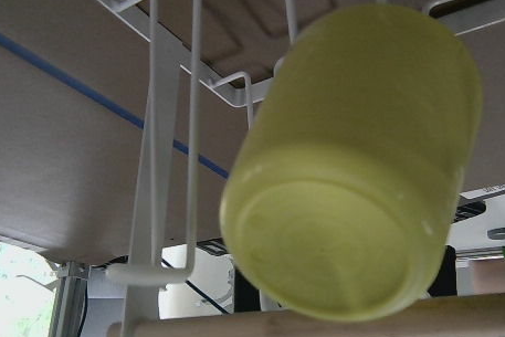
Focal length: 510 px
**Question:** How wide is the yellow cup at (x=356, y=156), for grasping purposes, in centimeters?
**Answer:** Looks like 5.0 centimeters.

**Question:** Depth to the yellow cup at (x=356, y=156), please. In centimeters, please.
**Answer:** I'd estimate 10.3 centimeters.

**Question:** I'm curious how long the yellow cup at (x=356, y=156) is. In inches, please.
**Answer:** Roughly 3.1 inches at its longest.

